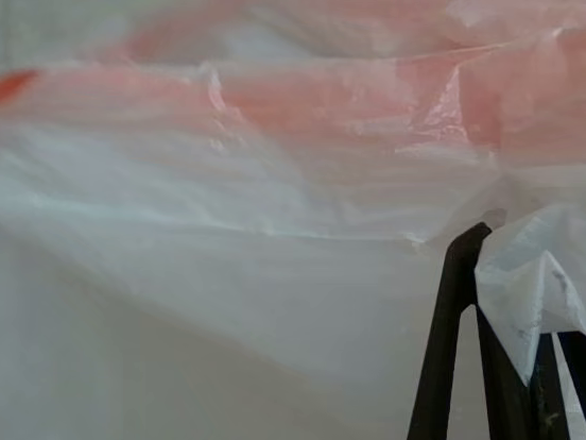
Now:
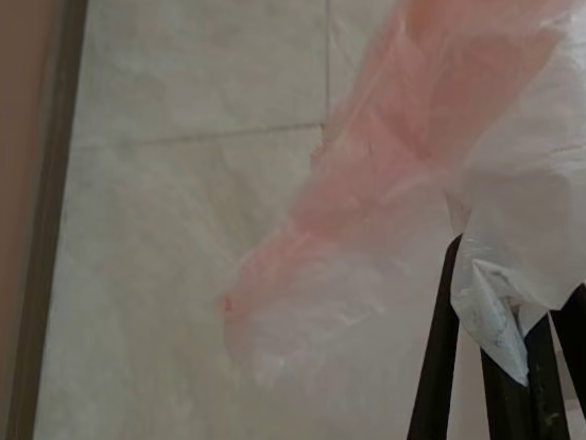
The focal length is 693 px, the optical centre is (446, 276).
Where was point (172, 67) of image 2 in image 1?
out of view
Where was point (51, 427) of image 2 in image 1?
out of view
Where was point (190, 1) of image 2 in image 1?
out of view
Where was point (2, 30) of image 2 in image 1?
out of view
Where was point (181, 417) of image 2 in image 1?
out of view
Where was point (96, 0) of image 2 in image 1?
out of view
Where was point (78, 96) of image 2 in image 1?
out of view
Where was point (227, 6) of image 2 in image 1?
out of view
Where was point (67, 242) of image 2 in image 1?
out of view
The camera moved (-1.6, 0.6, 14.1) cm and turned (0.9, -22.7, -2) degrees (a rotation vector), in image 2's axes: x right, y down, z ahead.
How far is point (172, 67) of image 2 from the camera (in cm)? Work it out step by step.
Match in image 1: out of view, so can't triangulate
Depth ≈ 82.7 cm
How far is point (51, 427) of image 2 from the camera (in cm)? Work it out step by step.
Match in image 1: out of view, so can't triangulate
Depth ≈ 69.8 cm
